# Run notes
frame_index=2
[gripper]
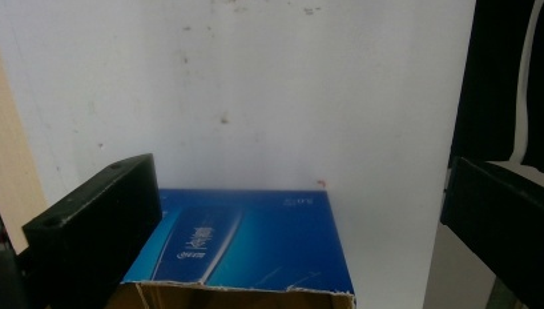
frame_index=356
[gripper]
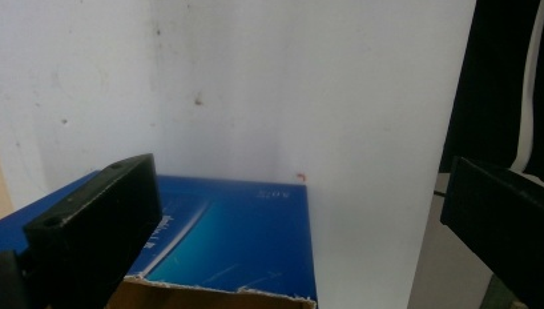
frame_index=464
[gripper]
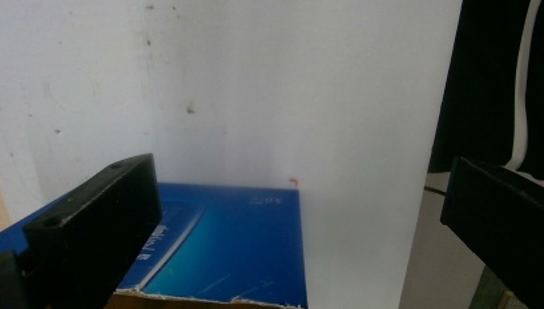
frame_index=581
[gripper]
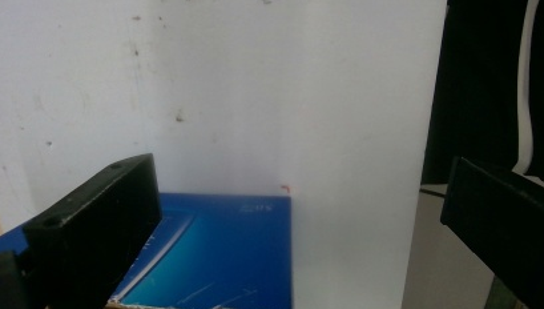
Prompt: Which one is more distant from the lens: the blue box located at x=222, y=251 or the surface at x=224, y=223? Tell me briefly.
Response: That would be the surface at x=224, y=223.

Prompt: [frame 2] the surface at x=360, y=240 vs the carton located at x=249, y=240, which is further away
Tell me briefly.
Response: Probably the surface at x=360, y=240.

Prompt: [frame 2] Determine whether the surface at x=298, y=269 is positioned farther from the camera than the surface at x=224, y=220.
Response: No.

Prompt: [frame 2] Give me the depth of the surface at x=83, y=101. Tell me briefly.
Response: Roughly 32.8cm.

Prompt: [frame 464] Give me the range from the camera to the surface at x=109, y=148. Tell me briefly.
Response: Depth: 32.1cm.

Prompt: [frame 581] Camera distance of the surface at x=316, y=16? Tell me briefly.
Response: It's roughly 26.6cm from the lens.

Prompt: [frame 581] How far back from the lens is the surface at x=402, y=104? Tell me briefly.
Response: Close to 28.7cm.

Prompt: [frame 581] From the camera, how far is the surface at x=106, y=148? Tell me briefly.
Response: It's roughly 31.7cm from the lens.

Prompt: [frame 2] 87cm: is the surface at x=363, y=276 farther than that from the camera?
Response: No.

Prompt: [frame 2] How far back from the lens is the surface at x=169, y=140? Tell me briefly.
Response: Roughly 33.8cm.

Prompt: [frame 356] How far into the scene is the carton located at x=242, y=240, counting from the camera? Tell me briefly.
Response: The depth is 21.8cm.

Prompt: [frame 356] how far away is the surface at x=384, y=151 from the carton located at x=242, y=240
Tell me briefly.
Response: ~17.9cm

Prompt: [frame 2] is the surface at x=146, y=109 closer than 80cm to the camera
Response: Yes.

